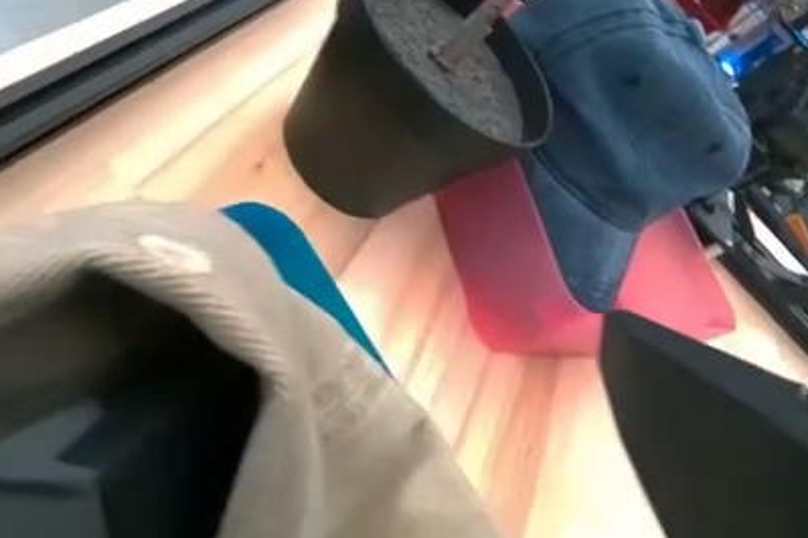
Prompt: If something struck the hat at [644, 150] on its left as seen in the photo, would the hat at [644, 150] move toward the edge or the middle of the frame?
Response: the edge

Prompt: If only the left half of the picture were blacked out, would the pink bin at [527, 316] be mostly blacked out too?
Response: no

